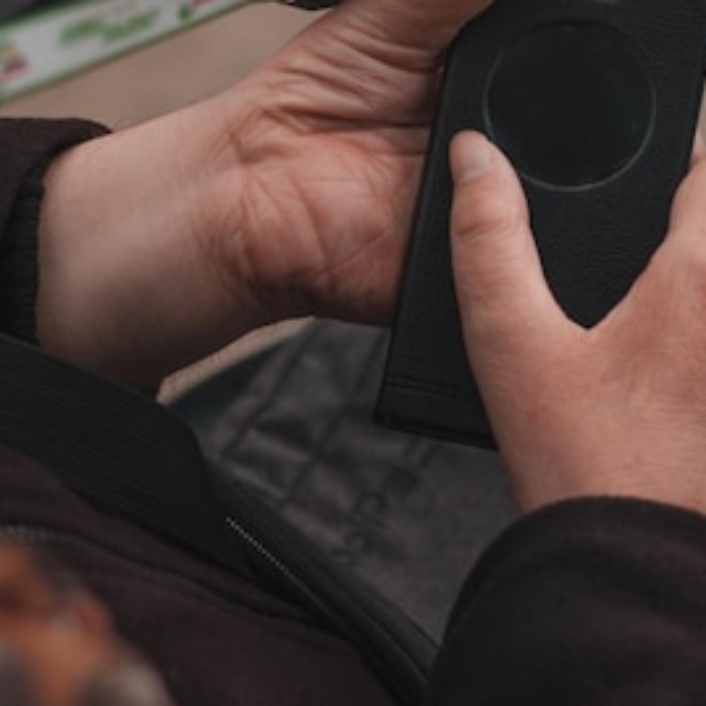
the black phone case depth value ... 0.78m
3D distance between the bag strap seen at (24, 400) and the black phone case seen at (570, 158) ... 0.16m
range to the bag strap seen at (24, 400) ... 0.74m
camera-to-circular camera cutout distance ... 0.78m
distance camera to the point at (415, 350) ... 0.78m
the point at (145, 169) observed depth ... 0.82m
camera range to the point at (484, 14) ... 0.79m
